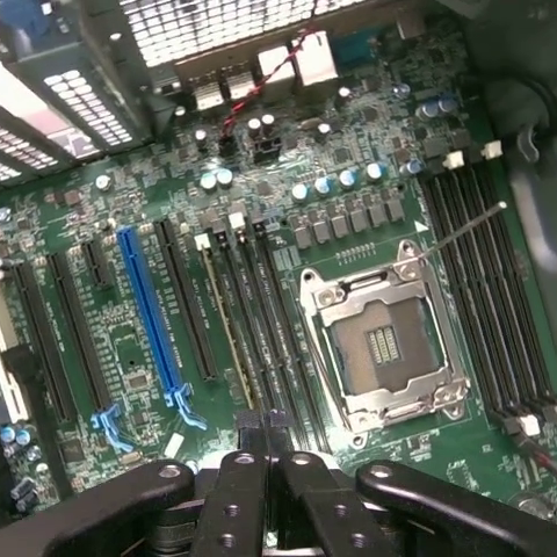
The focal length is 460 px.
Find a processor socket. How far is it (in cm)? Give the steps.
Position in the image: (377, 322)
Endpoints: (364, 272), (405, 419)
Apparent size = √((405 - 364)² + (419 - 272)²) = 153 px
True size ≈ 8.3 cm
Depth = focal length × true size / apparent size = 460 × 8.3 / 153 = 25.0 cm
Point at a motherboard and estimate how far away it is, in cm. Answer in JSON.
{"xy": [212, 273], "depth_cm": 24.9}
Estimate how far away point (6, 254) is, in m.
0.252
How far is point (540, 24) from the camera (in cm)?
19.8
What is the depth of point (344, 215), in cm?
25.0
